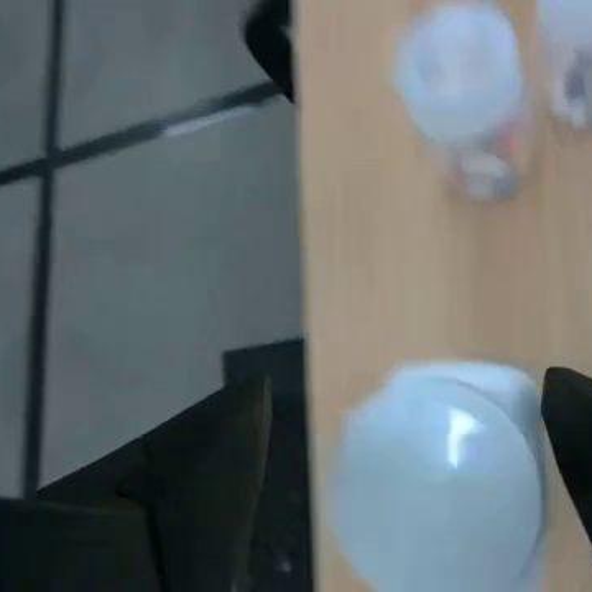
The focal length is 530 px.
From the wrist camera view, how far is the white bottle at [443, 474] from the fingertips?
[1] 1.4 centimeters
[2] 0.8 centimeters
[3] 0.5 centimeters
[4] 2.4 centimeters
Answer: 4
